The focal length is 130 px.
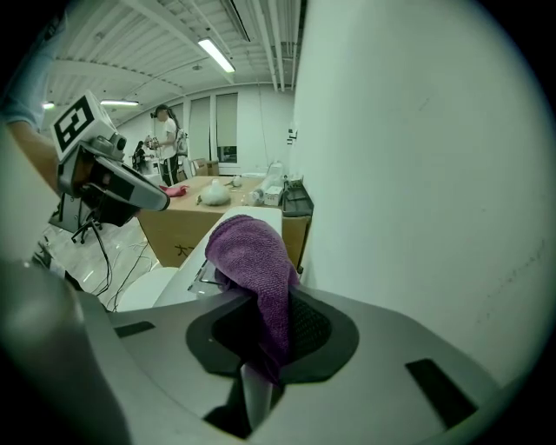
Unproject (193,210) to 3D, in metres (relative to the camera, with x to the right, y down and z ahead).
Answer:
(-0.309, -0.027, 0.443)

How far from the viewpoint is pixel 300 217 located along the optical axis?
1.404 ft

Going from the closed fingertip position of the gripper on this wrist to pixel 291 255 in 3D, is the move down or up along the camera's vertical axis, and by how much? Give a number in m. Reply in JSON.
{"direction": "down", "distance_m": 0.092}

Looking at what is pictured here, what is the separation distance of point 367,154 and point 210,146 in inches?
175.95

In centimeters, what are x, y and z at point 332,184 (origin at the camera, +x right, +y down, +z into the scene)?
(12.3, -7.3, 26.8)

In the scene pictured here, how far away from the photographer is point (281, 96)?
270.1 centimetres

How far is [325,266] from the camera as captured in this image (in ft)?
0.854

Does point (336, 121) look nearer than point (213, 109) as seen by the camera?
Yes

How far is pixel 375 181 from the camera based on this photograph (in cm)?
12.6

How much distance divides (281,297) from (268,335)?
36 millimetres

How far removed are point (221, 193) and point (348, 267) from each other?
488 millimetres

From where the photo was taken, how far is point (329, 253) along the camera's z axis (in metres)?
0.249

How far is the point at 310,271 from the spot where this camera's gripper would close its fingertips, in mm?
303

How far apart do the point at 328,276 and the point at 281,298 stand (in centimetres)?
19.1

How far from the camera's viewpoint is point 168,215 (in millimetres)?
457

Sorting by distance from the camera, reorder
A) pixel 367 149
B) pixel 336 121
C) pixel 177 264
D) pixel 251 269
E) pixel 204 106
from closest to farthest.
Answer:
pixel 251 269
pixel 367 149
pixel 336 121
pixel 177 264
pixel 204 106

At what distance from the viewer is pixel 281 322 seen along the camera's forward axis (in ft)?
0.267

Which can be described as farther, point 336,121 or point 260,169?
point 260,169

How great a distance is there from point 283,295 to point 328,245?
0.670 feet

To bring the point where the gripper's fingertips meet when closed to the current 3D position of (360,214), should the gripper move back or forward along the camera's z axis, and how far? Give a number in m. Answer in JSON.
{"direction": "forward", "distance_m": 0.050}

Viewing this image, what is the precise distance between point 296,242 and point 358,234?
0.317 metres

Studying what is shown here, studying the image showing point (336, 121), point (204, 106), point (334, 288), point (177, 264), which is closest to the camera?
point (334, 288)

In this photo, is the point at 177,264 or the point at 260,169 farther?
the point at 260,169

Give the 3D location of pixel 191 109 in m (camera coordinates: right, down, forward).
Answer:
(-2.640, -3.418, 2.962)

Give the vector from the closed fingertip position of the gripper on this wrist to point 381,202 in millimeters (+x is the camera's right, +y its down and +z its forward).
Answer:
(118, -70, 9)

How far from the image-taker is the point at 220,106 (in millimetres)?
2972

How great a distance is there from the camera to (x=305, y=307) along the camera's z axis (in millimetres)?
70
